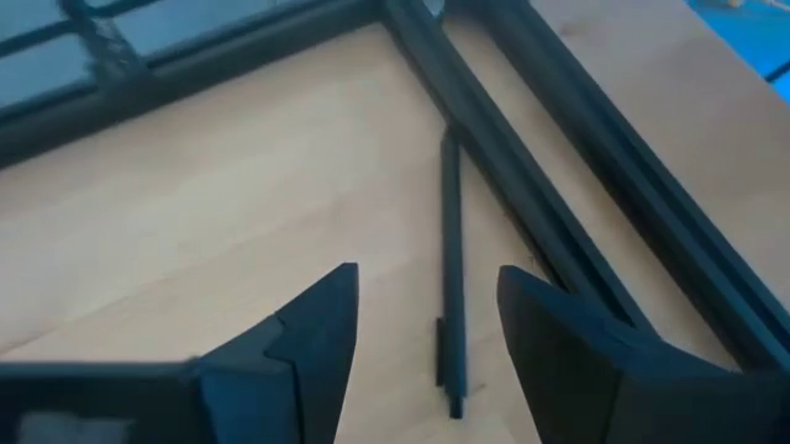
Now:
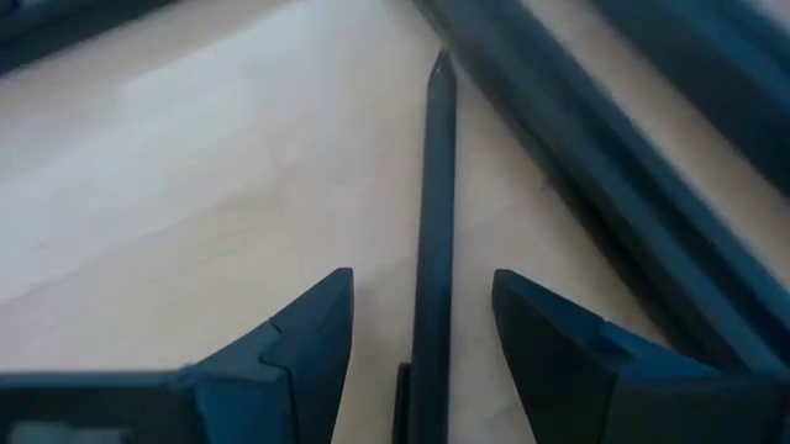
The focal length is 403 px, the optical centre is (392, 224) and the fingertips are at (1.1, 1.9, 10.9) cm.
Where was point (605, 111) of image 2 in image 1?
[538, 177]
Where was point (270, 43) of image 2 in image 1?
[326, 107]
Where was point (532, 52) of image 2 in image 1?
[498, 134]
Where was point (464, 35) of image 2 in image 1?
[459, 118]
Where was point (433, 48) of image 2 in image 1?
[438, 122]
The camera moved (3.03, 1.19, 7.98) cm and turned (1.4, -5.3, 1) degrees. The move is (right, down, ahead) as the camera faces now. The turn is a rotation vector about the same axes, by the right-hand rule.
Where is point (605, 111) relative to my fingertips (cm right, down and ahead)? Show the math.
In image 1: (538, 177)
Lens distortion: small
Corrected for the turn = (538, 177) rotated by (-1.4, 5.3, -1) degrees = (580, 182)
Shift in y = 182 - 111 = 71 px
Pixels from centre = 182 - 224 = -42 px
Depth = (focal length * move down - pixels from centre * move ahead) / shift = (403 * 1.19 - (-42) * 7.98) / 71 = (479.57 - (-335.16)) / 71 = 814.73 / 71 = 11.5 cm
Right of the camera = (x - centre x) * depth / focal length = (605 - 392) * 11.5 / 403 = 6.1 cm
Down from the camera = (y - centre y) * depth / focal length = (111 - 224) * 11.5 / 403 = -3.2 cm
Offset = (right, down, depth) - fingertips = (6.1, -3.2, 11.5) - (1.1, 1.9, 10.9) = (5.0, -5.1, 0.6) cm
Between the fingers? no
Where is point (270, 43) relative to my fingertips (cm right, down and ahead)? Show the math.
In image 1: (326, 107)
Lens distortion: small
Corrected for the turn = (326, 107) rotated by (-1.4, 5.3, -1) degrees = (362, 120)
Shift in x = 362 - 270 = 92 px
Pixels from centre = 362 - 392 = -30 px
Depth = (focal length * move right - pixels from centre * move ahead) / shift = (403 * 3.03 - (-30) * 7.98) / 92 = (1221.09 - (-239.4)) / 92 = 1460.49 / 92 = 15.9 cm
Right of the camera = (x - centre x) * depth / focal length = (270 - 392) * 15.9 / 403 = -4.8 cm
Down from the camera = (y - centre y) * depth / focal length = (43 - 224) * 15.9 / 403 = -7.1 cm
Offset = (right, down, depth) - fingertips = (-4.8, -7.1, 15.9) - (1.1, 1.9, 10.9) = (-5.9, -9.0, 5.0) cm
Between the fingers? no
